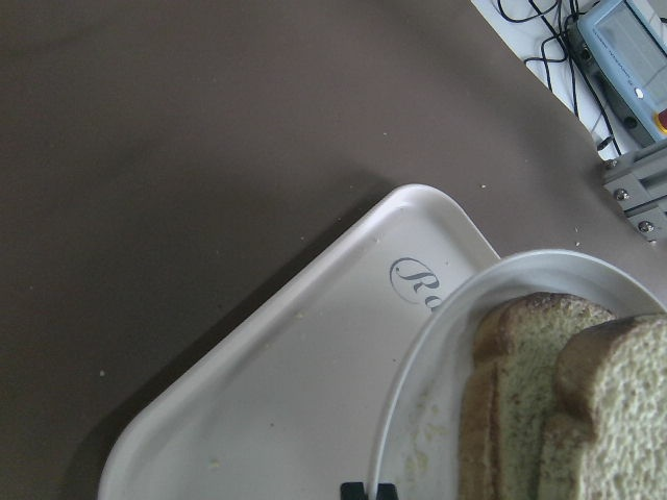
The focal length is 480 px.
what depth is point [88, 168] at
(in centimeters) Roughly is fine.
19 centimeters
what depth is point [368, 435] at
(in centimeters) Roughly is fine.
21 centimeters
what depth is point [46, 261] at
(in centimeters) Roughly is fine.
17 centimeters
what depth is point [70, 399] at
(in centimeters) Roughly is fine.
16 centimeters
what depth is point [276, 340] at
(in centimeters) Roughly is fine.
20 centimeters
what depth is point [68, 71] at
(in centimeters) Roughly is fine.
20 centimeters
